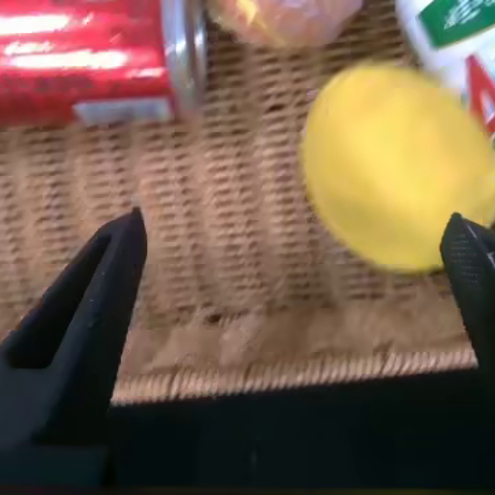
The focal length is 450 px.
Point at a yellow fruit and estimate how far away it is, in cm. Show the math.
Pixel: (402, 162)
Opposite edges: (326, 226), (462, 106)
Apparent size = √((462 - 326)² + (226 - 106)²) = 181 px
Actual size ≈ 6.3 cm
Distance = focal length · actual size / apparent size = 450 · 6.3 / 181 = 15.7 cm
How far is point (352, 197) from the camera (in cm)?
15.6
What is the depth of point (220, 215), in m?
0.21
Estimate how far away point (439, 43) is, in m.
0.16
